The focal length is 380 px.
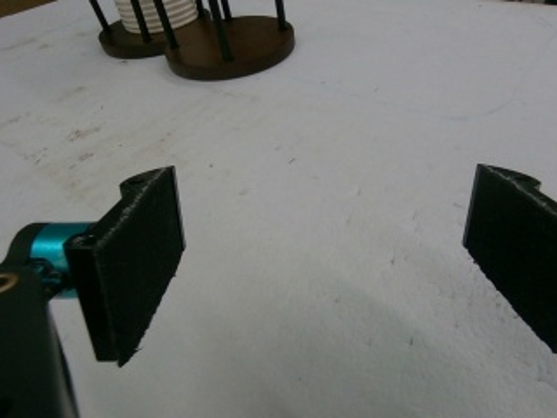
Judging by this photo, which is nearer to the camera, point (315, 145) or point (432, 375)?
point (432, 375)

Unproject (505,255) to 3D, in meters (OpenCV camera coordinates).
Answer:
(0.056, 0.011, 0.090)

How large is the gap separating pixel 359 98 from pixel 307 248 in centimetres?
12.6

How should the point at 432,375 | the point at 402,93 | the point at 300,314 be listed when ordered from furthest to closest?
the point at 402,93 > the point at 300,314 > the point at 432,375

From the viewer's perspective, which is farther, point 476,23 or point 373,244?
point 476,23

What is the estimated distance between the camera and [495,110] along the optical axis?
0.698ft

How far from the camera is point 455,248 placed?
14.9 centimetres

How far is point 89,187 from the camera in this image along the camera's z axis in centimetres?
21.1

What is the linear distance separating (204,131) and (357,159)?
0.098 m

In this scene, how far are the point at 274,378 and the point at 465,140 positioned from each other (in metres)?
0.155

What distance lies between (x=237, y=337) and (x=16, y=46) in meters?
0.428

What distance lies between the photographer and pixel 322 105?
0.240 metres

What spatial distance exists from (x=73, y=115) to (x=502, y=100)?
284 mm

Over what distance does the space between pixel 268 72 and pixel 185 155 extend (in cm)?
10.6

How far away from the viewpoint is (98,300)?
7.1cm

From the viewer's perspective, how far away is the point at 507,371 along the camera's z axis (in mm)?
115

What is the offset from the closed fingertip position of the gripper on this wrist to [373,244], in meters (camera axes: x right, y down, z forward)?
(0.026, 0.008, 0.045)

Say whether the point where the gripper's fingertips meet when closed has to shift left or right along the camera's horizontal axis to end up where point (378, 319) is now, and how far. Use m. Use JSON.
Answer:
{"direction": "right", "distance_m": 0.022}

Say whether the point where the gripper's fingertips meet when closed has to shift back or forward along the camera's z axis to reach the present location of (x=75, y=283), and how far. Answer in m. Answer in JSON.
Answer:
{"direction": "back", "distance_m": 0.041}

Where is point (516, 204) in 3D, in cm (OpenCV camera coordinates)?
(5.6, -0.1, 8.6)

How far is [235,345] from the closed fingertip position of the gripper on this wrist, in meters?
0.055

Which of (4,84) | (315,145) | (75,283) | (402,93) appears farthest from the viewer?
(4,84)

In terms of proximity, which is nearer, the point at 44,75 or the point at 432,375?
the point at 432,375

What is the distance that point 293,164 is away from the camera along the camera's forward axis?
0.663 feet

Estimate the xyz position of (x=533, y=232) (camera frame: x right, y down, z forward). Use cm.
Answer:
(5.6, 0.5, 8.1)

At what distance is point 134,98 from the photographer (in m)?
0.282

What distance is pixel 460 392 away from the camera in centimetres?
11.2
